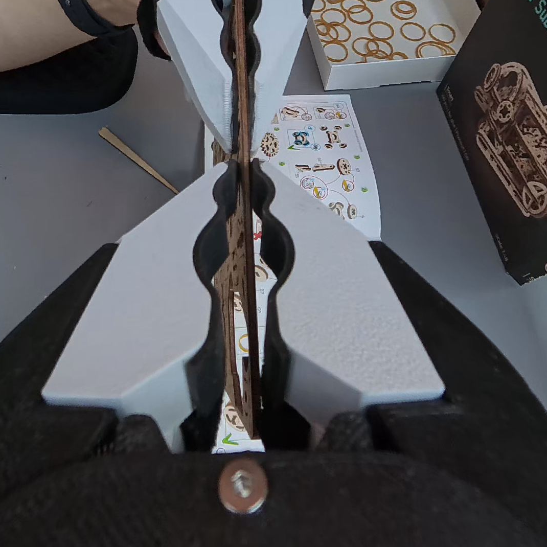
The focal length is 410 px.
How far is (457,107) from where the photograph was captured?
0.362 meters

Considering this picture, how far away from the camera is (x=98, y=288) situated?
0.083 m

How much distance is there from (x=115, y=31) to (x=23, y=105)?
0.423 feet

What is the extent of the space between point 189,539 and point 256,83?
13.6 centimetres

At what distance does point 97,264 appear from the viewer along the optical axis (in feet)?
0.291

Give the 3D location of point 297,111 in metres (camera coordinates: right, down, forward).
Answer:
(0.023, -0.153, 0.370)

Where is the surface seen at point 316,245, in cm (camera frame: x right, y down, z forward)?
(1.0, -0.7, 9.6)

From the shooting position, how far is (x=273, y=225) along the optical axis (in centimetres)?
10.2

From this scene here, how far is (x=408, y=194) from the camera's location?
357 mm

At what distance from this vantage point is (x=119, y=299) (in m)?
0.081

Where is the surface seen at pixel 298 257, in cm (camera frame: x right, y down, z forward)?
(0.5, -0.4, 9.2)

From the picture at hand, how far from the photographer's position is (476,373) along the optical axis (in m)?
0.073

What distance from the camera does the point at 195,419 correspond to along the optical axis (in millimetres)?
290

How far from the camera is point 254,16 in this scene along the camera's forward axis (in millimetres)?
151
